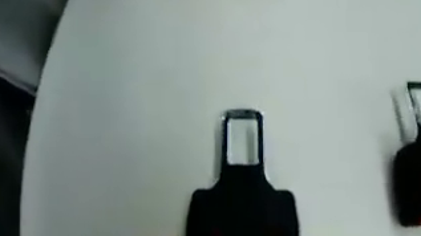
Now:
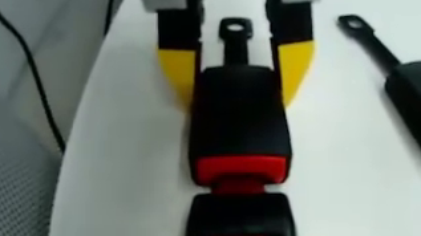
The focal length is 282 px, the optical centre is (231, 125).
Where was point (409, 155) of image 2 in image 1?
out of view
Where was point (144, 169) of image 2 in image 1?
out of view
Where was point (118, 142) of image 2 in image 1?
out of view
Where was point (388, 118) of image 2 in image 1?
out of view
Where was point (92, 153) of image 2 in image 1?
out of view
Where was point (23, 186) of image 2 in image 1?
out of view
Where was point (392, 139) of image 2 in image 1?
out of view
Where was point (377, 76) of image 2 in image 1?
out of view
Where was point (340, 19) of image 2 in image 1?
out of view
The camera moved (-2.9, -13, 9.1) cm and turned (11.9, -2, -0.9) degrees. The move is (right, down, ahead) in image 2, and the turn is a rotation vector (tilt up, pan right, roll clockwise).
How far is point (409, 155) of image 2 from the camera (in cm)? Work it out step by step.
In image 1: out of view, so can't triangulate
Estimated depth ≈ 15.4 cm
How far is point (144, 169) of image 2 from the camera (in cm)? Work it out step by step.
In image 1: out of view, so can't triangulate
Estimated depth ≈ 15.9 cm
